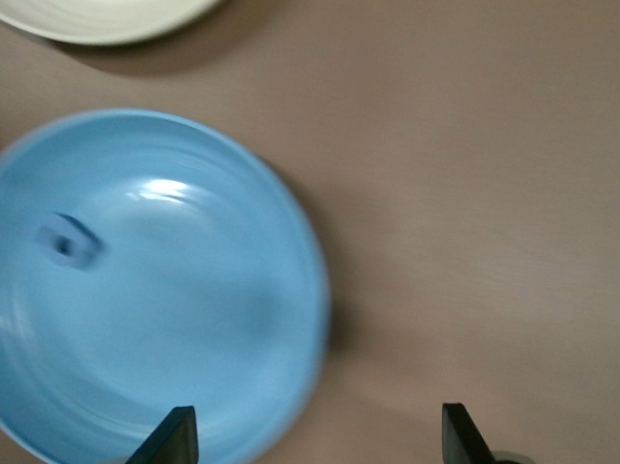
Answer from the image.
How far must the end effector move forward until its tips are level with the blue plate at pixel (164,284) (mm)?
77 mm ahead.
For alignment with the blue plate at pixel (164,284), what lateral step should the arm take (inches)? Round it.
Estimate: 4 in to the left.
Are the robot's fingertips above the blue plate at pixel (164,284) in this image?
No.
